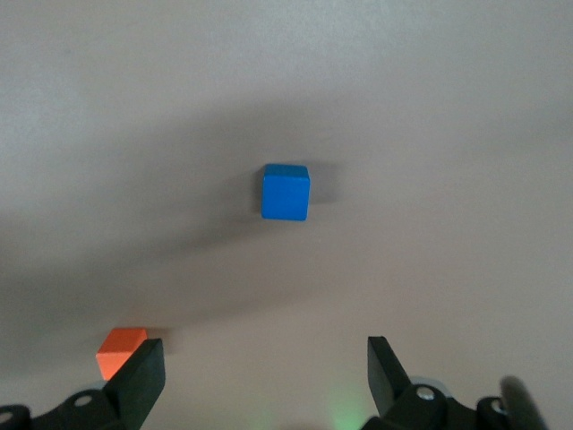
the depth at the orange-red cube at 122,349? 461 millimeters
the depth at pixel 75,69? 363 millimeters
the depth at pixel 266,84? 371 millimeters
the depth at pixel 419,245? 450 millimeters
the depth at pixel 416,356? 528 millimeters
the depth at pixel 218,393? 556 millimeters
